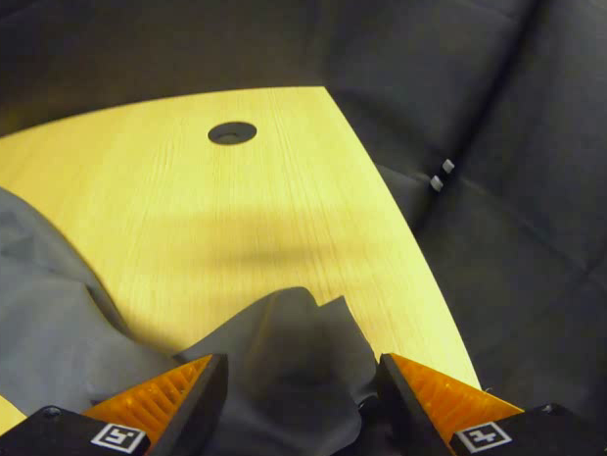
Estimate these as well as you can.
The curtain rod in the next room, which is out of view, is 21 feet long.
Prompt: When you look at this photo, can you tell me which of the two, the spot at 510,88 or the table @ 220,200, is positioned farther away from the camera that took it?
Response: spot at 510,88

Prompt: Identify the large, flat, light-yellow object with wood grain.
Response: It is a wooden table or desk top.

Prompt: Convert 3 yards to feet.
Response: 9 feet

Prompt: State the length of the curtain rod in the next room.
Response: The curtain rod is 21 feet long.

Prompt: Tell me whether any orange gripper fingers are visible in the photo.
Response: Yes, they are visible.

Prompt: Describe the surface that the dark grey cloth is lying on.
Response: A light wooden tabletop.

